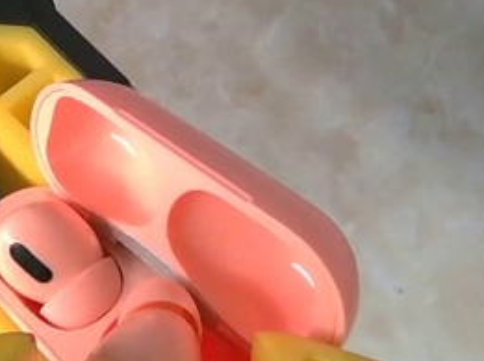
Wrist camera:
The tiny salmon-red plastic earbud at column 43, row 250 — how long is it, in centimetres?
2.0

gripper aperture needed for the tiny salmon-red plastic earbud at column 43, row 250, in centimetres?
1.4

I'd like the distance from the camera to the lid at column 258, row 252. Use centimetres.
9.6

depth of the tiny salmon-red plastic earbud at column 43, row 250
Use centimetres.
10.7

